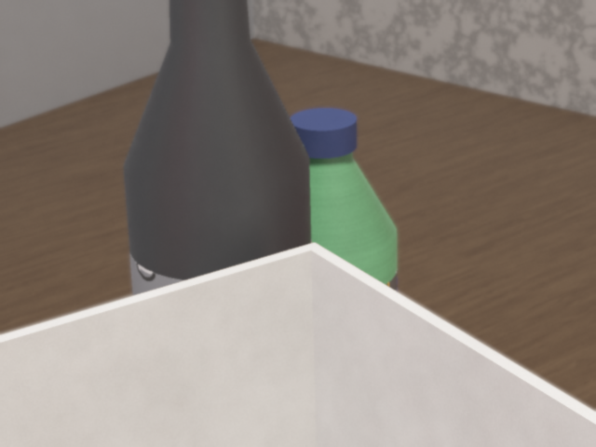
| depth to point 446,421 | 53.0 cm |
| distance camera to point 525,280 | 292.2 cm |
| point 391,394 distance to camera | 55.6 cm |
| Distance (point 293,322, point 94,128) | 323.5 cm |
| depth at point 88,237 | 316.6 cm |
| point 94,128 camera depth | 377.2 cm |
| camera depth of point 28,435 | 53.7 cm |
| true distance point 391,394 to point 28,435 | 13.1 cm |
